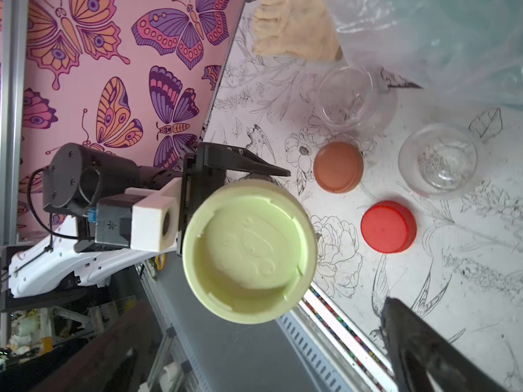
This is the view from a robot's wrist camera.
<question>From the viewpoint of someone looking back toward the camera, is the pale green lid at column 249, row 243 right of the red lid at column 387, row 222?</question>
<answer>yes</answer>
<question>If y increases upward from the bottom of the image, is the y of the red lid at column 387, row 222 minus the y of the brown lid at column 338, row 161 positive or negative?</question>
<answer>negative</answer>
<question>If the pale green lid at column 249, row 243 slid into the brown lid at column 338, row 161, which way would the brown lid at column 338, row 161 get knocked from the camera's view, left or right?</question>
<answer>right</answer>
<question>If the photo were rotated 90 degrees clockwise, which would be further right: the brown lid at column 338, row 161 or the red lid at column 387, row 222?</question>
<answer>the brown lid</answer>
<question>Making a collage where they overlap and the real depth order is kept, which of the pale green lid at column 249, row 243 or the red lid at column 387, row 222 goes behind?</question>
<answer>the red lid</answer>
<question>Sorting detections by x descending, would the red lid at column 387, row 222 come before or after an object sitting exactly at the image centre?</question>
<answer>before</answer>
